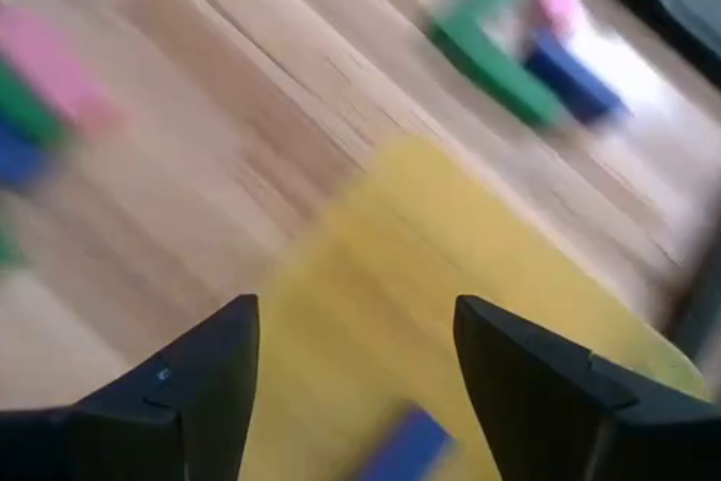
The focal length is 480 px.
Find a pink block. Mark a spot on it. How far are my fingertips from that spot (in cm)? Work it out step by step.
Where the fingertips would meet: at (371, 313), depth ≈ 10.9 cm
Pink block: at (30, 45), depth ≈ 24.8 cm
Ahead = object depth − fingertip depth = 24.8 − 10.9 = 13.9 cm
Right of the fingertips ≈ -16.4 cm
Down from the fingertips ≈ -11.6 cm
Total distance = √(ahead² + right² + down²) = √(13.9² + (-16.4)² + (-11.6)²) = 24.4 cm
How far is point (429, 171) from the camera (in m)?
0.297
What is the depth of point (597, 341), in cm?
28.9
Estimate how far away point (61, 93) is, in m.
0.243
